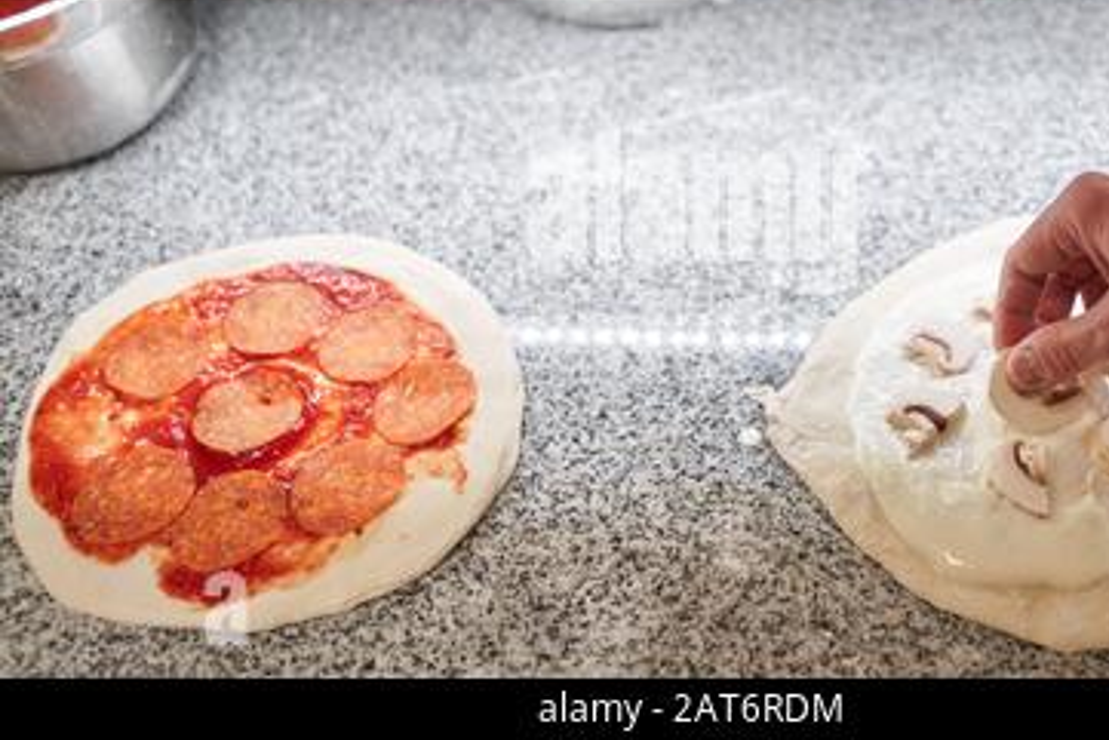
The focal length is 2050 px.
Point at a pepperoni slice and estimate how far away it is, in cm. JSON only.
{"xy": [130, 495], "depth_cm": 113.1}
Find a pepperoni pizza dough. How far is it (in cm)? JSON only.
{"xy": [265, 434], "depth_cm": 115.5}
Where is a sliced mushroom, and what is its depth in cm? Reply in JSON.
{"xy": [1033, 406], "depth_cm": 110.3}
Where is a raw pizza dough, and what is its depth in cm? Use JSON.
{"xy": [950, 477], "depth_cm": 111.5}
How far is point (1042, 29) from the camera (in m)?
1.424
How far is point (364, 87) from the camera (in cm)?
140.6
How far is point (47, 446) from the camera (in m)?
1.166
